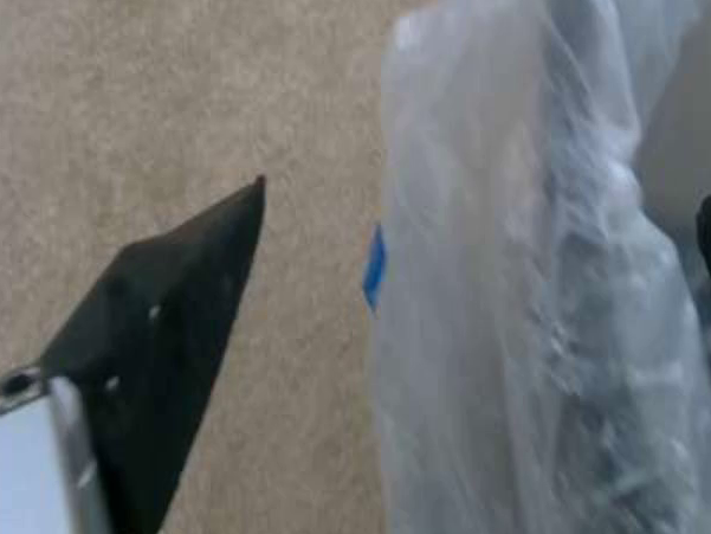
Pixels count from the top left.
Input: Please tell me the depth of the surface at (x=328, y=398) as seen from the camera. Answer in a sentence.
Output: The estimated depth of the surface at (x=328, y=398) from the camera is 31.9 cm.
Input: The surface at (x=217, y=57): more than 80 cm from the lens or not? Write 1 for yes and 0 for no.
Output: 0
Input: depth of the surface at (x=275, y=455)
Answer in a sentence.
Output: The distance from the camera to the surface at (x=275, y=455) comes out to 31.2 cm.
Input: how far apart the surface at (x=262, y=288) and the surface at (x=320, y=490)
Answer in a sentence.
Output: The direct distance between the surface at (x=262, y=288) and the surface at (x=320, y=490) works out to 9.1 cm.
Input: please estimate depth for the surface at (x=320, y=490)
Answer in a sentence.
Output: The picture puts the surface at (x=320, y=490) at a depth of 30.6 cm.
